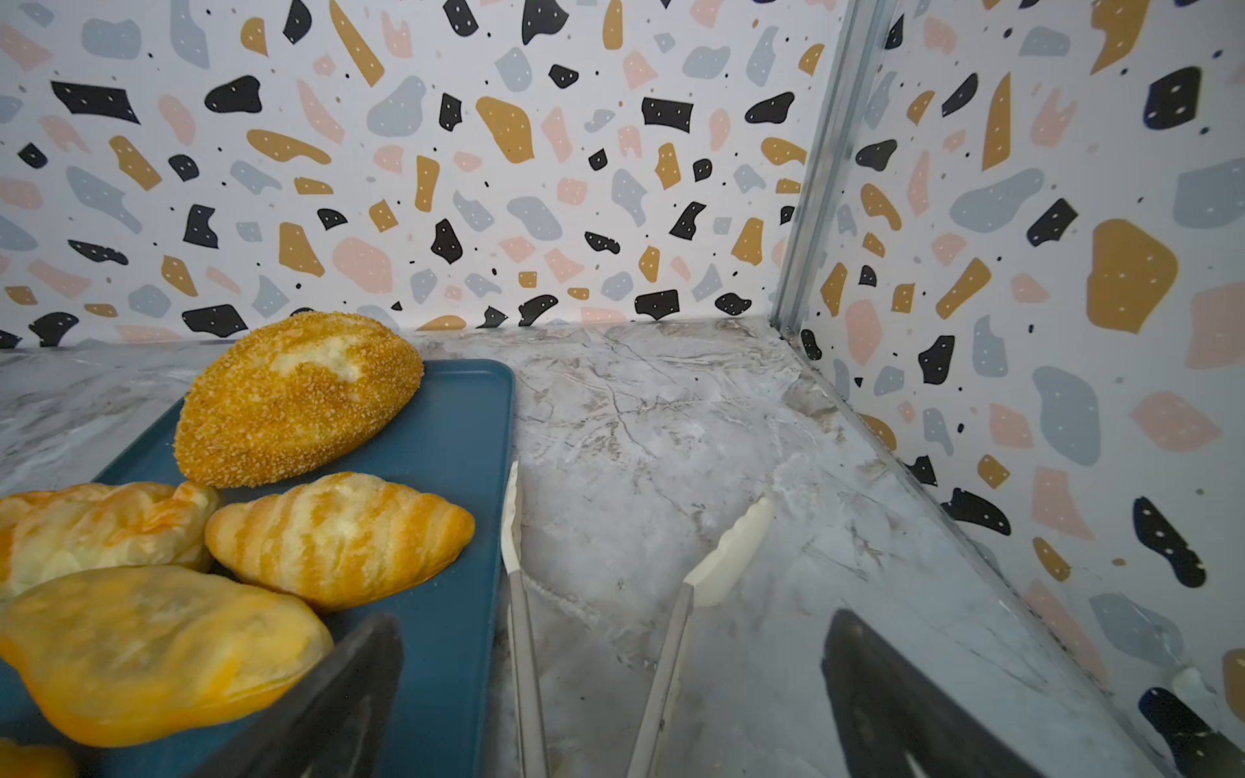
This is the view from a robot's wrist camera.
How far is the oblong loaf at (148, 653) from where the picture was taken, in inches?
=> Somewhere near 7.0 in.
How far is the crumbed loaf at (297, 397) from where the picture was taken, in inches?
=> Somewhere near 10.7 in.
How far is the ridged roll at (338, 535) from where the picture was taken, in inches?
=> Somewhere near 8.8 in.
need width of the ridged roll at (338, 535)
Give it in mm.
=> Close to 67 mm.
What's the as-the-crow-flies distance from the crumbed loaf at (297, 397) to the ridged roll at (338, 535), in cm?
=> I'd say 9.9 cm.
